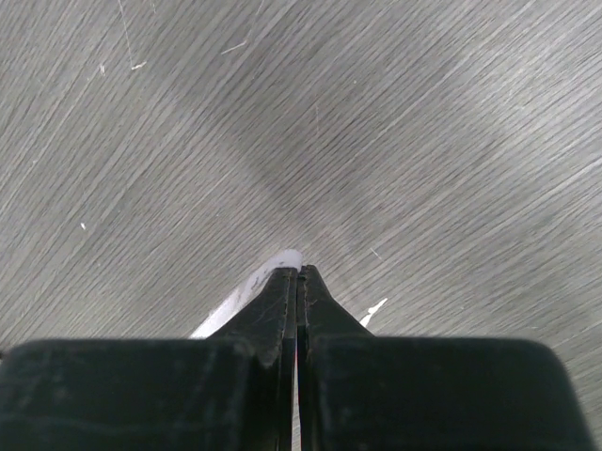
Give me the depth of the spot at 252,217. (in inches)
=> about 8.1 inches
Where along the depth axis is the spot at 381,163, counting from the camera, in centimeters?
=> about 18.4 centimeters
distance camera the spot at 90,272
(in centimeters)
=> about 23.9 centimeters
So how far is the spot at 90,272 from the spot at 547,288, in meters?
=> about 0.246 meters
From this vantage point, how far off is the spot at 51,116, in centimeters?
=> about 20.7 centimeters
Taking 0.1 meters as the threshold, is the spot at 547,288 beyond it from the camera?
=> yes
